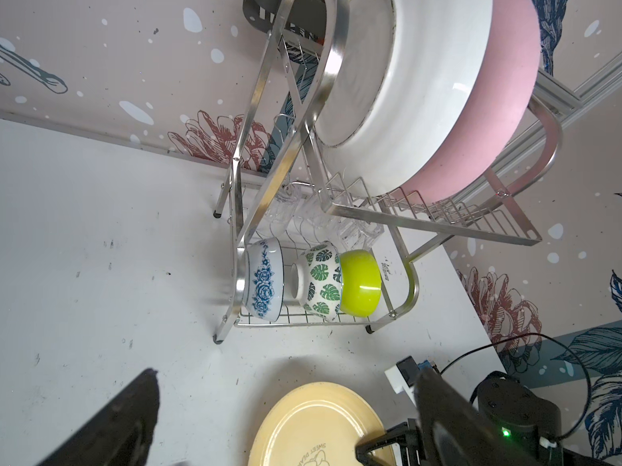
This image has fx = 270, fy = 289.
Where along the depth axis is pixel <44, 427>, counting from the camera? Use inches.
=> 10.9
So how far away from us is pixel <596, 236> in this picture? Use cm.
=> 65.8
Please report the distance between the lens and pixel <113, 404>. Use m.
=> 0.072
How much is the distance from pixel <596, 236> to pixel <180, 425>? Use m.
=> 0.884
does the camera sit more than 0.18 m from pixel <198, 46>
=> yes
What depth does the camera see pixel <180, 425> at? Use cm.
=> 33.9
